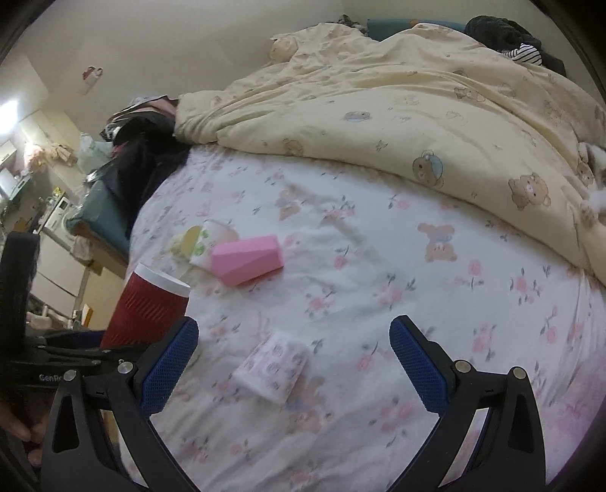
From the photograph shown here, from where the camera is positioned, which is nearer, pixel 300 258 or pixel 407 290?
pixel 407 290

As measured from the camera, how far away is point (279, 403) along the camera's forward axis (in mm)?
201

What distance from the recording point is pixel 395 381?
0.20 metres

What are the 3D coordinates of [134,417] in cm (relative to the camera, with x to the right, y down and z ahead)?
(-4.6, 4.8, 4.2)

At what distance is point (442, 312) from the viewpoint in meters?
0.22

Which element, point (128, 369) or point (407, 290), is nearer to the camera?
point (128, 369)

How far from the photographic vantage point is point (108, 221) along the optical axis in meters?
0.52

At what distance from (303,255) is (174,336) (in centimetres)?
27.1

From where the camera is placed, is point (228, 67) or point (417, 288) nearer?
point (417, 288)

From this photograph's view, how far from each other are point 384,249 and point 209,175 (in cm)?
50.7

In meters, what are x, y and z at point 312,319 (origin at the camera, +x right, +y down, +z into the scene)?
(0.024, 0.086, 0.290)

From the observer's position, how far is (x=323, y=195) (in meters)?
0.39

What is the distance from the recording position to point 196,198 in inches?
21.95

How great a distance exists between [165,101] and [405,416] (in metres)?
1.49

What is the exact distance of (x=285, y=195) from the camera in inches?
17.37

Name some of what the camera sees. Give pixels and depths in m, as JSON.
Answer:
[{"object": "pink faceted cup", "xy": [246, 259], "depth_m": 0.323}, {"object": "yellow bear quilt", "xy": [398, 110], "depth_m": 0.345}, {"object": "small patterned paper cup", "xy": [273, 365], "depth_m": 0.216}]

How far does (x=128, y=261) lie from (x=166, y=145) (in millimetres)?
678

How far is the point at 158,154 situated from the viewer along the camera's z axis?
3.001ft
